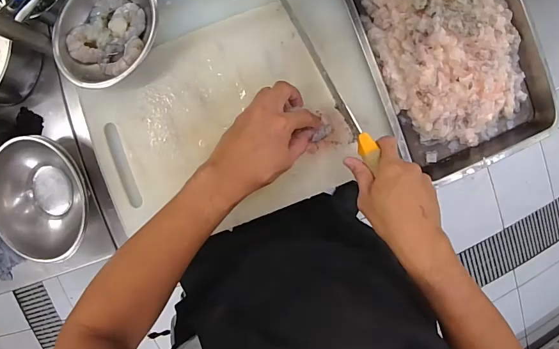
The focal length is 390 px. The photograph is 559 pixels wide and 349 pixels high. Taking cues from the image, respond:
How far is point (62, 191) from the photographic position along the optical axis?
0.53m

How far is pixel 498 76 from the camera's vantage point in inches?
19.13

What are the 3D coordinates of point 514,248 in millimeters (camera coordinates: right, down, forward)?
(1155, 394, 1680)

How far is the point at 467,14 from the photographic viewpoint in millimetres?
468

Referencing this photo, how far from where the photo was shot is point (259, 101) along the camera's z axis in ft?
1.41

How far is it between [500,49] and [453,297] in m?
0.39

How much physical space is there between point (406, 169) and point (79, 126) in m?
0.46

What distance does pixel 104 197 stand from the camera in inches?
21.63

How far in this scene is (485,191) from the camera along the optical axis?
1499 mm

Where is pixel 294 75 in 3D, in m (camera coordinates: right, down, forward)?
(0.019, -0.128, 0.498)

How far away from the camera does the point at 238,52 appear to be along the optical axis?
49.4 centimetres

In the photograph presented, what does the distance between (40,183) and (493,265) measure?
6.241 feet

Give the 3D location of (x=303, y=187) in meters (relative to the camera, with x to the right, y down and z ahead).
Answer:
(0.032, 0.018, 0.512)

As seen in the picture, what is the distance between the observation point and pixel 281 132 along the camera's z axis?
0.41m

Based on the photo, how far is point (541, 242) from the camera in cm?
164.9
